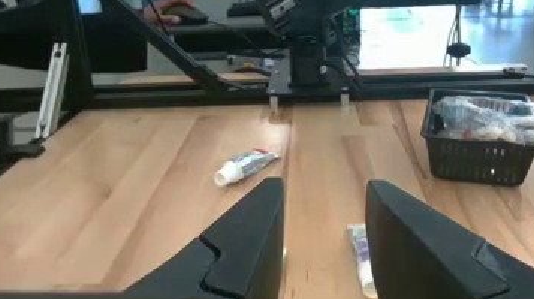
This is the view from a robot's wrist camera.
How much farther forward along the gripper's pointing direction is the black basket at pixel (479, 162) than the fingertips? Estimated 33.2 centimeters.
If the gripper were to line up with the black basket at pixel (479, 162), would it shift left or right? Right, as far as I can tell.
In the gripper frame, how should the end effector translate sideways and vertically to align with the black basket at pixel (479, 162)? Go 17.6 centimeters right and 15.5 centimeters down.
